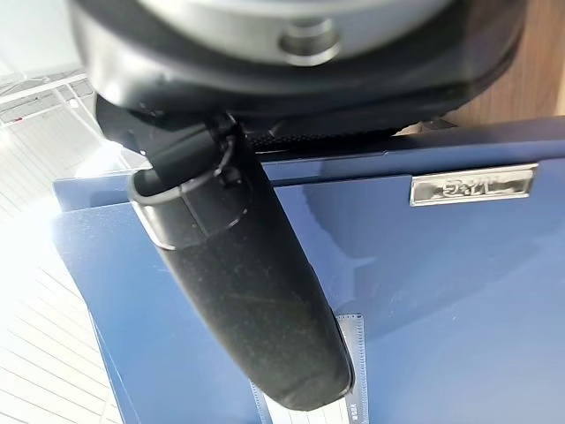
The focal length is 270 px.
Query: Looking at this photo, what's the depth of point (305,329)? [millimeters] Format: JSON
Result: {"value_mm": 73}
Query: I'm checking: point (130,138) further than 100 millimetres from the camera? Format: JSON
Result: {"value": false}
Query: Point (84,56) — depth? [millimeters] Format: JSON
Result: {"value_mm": 46}
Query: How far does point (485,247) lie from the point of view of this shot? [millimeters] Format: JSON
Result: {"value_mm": 111}
